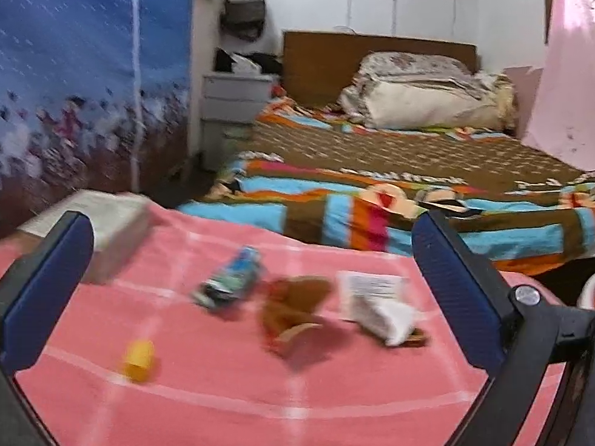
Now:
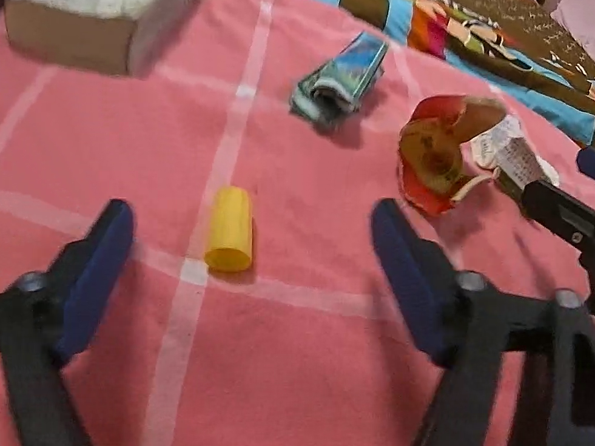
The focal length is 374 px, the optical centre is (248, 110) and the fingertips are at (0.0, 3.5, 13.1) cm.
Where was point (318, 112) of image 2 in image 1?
[211, 301]
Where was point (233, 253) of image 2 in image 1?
[137, 368]
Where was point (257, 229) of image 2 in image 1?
[159, 362]
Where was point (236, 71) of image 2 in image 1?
[163, 281]
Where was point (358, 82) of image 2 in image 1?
[238, 281]
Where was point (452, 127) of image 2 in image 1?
[285, 299]
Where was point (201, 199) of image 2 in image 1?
[127, 347]
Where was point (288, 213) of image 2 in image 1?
[180, 356]
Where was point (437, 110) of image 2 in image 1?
[273, 290]
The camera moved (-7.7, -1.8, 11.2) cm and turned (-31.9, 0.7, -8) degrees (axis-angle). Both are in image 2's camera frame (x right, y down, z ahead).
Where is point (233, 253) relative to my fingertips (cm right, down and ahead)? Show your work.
Same point in image 1: (137, 368)
Lens distortion: too large to triangulate
Depth by eye ≈ 11.2 cm
Right of the camera ≈ -0.5 cm
Down from the camera ≈ 4.5 cm
Offset = (right, down, depth) − fingertips = (-0.5, 4.5, 11.2) − (0.0, 3.5, 13.1) = (-0.5, 1.0, -1.9) cm
If I closed now, would that point be between the fingertips? yes
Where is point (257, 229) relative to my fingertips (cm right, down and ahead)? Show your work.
Same point in image 1: (159, 362)
Lens distortion: too large to triangulate
Depth by eye ≈ 13.4 cm
Right of the camera = (x − centre x) × depth ÷ focal length = (257 − 248) × 13.4 ÷ 374 = 0.3 cm
Down from the camera = (y − centre y) × depth ÷ focal length = (229 − 110) × 13.4 ÷ 374 = 4.3 cm
Offset = (right, down, depth) − fingertips = (0.3, 4.3, 13.4) − (0.0, 3.5, 13.1) = (0.3, 0.8, 0.3) cm
If I closed now, would that point be between the fingertips? yes
